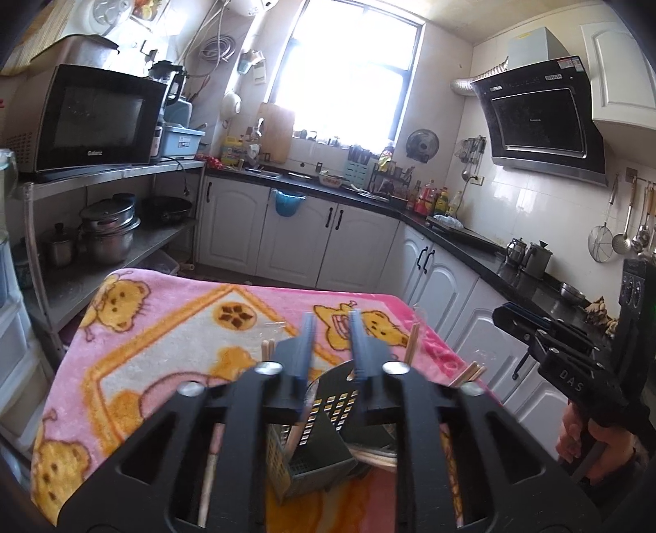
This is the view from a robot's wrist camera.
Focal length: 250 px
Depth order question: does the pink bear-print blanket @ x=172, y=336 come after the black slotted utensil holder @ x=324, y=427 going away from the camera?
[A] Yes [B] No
A

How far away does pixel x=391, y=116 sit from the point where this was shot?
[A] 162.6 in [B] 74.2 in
B

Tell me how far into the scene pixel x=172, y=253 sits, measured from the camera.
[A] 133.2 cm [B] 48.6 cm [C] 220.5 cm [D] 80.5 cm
A

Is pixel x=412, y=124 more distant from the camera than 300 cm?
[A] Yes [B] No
B

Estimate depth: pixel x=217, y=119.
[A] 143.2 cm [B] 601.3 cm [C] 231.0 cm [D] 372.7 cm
A

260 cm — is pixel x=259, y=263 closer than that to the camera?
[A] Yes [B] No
A

